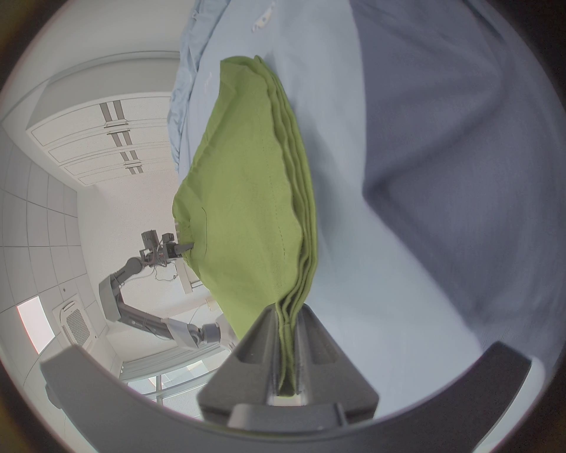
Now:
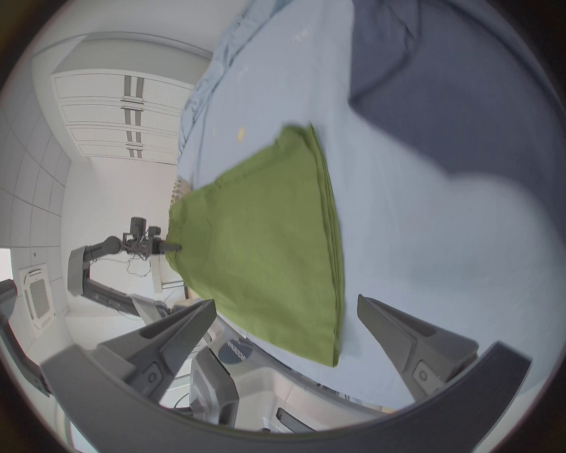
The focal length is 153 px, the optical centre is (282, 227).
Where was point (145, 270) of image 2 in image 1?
[172, 274]
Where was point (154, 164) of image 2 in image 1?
[157, 174]
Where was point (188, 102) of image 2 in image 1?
[169, 114]
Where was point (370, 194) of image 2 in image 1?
[375, 331]
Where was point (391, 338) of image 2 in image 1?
on the gripper
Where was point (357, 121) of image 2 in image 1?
[374, 223]
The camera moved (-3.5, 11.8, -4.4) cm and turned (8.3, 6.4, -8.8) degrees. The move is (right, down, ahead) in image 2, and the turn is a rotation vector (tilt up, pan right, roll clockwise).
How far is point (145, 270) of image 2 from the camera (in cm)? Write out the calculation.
Same point in image 1: (172, 274)
Lens distortion: too large to triangulate
Depth by eye ≈ 243.7 cm
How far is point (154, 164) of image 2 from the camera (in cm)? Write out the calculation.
Same point in image 1: (157, 174)
Lens distortion: too large to triangulate
Depth by eye ≈ 187.6 cm
